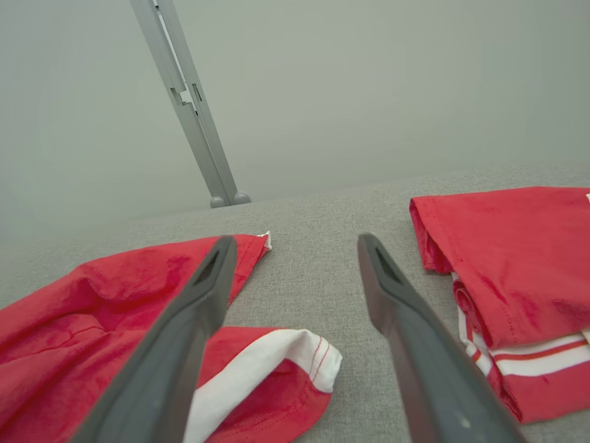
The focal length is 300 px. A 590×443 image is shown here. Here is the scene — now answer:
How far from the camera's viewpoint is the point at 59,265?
387mm

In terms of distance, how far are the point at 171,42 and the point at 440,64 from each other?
0.516m

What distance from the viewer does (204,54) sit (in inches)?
23.10

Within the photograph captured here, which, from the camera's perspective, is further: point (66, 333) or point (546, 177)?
point (546, 177)

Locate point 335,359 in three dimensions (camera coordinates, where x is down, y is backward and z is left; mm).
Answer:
(78, -172, -23)

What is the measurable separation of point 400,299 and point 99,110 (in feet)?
2.606

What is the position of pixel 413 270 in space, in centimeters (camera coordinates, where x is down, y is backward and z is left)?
(4.2, -25.8, -10.0)

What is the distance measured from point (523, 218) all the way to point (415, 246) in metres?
0.088

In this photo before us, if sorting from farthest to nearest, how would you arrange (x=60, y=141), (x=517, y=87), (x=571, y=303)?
(x=60, y=141)
(x=517, y=87)
(x=571, y=303)

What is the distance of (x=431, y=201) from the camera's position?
28.5 centimetres

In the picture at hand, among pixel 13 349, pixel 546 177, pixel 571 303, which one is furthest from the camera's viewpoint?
pixel 546 177

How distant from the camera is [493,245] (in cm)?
23.2

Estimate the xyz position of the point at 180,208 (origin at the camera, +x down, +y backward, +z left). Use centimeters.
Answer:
(-3.2, -79.5, 30.1)

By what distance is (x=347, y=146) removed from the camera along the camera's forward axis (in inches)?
26.17

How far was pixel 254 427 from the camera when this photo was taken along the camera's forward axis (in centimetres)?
17.4

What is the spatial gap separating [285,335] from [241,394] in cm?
4.0

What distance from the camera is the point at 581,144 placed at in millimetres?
618

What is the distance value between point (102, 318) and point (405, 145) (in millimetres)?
617

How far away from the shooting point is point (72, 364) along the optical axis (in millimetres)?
194

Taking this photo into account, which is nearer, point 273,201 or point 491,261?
point 491,261

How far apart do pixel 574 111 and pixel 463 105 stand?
0.217 m

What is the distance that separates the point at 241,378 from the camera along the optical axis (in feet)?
0.566

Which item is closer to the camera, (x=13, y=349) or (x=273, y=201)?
(x=13, y=349)
